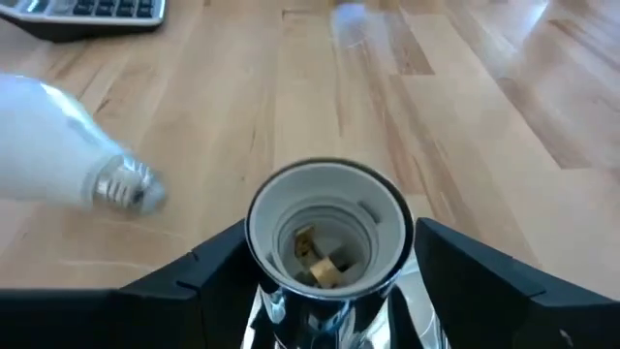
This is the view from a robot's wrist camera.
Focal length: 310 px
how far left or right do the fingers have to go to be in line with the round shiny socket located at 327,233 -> 0.2 inches to the left
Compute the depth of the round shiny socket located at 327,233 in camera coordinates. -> 4.2 inches
